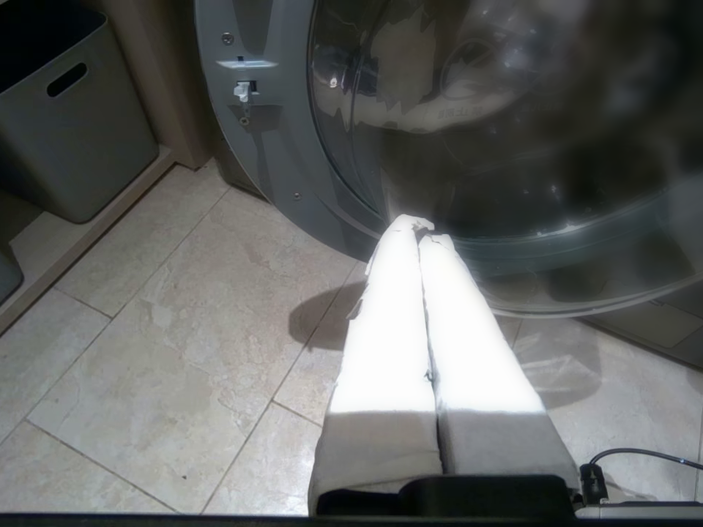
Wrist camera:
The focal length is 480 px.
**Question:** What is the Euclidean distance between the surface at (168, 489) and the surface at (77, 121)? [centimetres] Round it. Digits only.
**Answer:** 64

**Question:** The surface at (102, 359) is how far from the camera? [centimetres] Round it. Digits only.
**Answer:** 86

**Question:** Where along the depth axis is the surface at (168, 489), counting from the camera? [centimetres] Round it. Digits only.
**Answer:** 74

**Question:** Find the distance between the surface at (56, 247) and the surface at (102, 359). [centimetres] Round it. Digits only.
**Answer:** 25

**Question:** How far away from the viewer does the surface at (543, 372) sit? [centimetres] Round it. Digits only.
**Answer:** 83

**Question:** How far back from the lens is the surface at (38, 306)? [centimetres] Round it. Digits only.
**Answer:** 92

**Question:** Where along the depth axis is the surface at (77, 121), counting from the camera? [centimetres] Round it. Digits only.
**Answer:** 86

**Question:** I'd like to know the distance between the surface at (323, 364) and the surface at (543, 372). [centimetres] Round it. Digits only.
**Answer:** 39

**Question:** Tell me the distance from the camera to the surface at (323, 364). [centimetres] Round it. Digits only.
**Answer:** 84

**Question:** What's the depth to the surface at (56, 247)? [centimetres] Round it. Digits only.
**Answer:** 94

